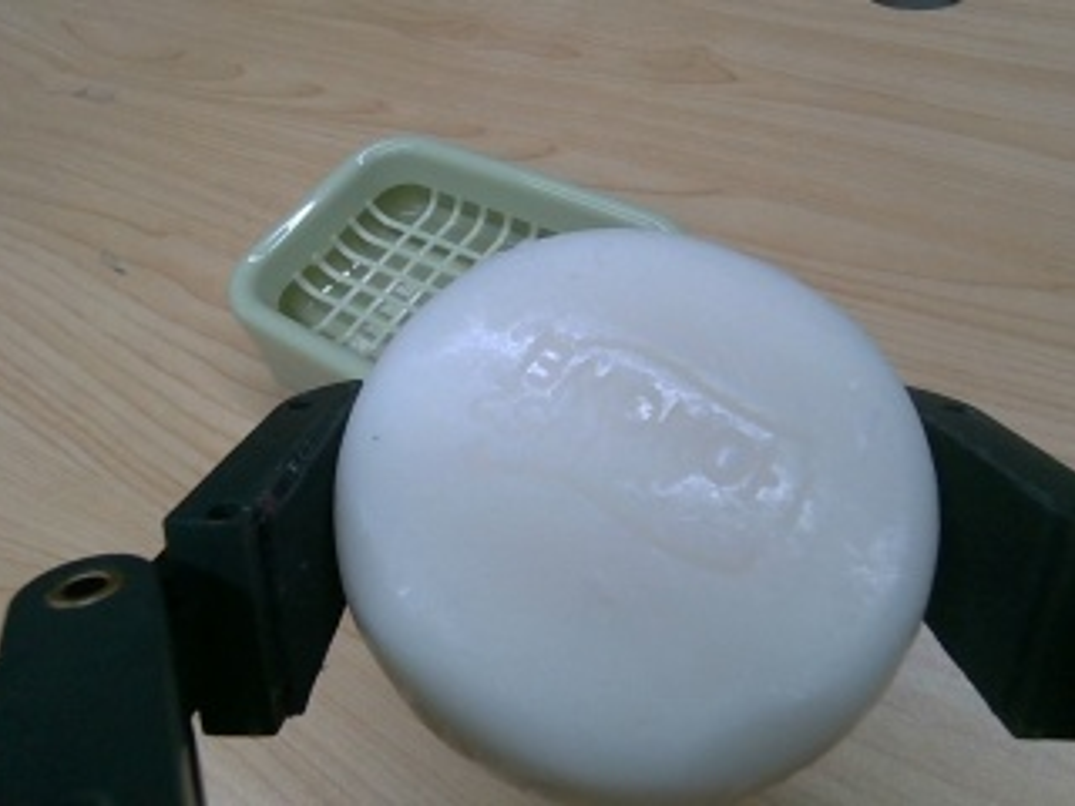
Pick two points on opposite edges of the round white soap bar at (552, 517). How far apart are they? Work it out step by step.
True span ≈ 6.2 cm
Endpoints: (337, 517), (935, 517)
Span in pixels = 935 - 337 = 598 px
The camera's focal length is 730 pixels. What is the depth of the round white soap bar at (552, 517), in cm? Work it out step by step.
Depth = focal length · true span / span in pixels = 730 · 6.2 / 598 = 7.6 cm
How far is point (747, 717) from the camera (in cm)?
6.5
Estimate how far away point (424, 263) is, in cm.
22.7
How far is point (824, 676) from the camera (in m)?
0.066
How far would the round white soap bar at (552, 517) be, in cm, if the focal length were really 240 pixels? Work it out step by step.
Depth = focal length · true span / span in pixels = 240 · 6.2 / 598 = 2.5 cm
